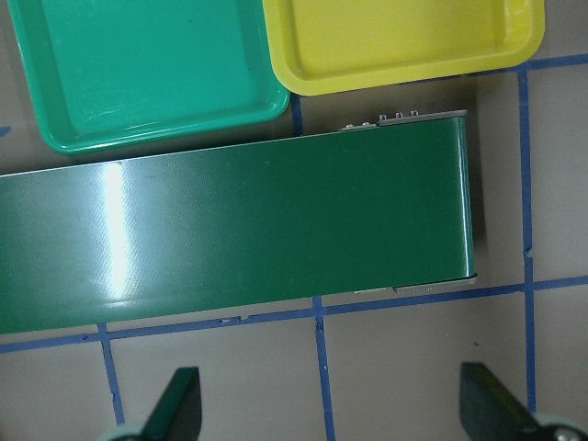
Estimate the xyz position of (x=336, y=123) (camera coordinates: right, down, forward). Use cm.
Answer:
(4.3, -10.1, 44.6)

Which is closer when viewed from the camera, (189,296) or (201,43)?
(189,296)

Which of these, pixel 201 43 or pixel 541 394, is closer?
pixel 201 43

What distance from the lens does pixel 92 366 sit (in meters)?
0.489

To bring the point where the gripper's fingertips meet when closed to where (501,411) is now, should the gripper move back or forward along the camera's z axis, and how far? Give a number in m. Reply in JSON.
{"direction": "back", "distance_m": 0.045}

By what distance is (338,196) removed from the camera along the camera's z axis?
39.0cm

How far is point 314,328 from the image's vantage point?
1.583ft

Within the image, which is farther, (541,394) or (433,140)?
(541,394)

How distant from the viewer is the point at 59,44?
1.408ft

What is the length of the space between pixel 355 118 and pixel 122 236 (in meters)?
0.258

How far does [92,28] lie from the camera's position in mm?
427

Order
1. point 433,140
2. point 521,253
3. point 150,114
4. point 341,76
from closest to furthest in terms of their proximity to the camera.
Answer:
point 433,140 → point 341,76 → point 150,114 → point 521,253

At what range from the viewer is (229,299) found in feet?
1.324

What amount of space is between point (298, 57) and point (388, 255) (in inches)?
8.54

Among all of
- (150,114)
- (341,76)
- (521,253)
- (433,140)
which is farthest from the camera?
(521,253)

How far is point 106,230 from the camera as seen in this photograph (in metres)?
0.395

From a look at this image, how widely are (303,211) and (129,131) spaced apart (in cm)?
19.9

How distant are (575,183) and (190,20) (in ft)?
1.438

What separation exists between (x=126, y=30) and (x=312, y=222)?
270 millimetres

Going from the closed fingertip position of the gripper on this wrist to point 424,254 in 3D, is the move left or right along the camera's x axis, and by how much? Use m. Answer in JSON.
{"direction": "right", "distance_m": 0.108}

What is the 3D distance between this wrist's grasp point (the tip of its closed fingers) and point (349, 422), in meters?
0.392

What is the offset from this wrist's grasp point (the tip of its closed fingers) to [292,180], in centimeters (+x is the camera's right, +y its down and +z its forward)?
(-1.5, -9.4, 22.8)

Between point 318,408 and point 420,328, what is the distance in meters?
0.152

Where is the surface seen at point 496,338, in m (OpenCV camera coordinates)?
(0.229, 0.135, 0.488)

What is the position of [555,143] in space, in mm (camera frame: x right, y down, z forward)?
(275, -81, 451)

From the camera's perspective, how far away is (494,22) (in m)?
0.427

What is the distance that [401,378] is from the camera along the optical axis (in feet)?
1.623
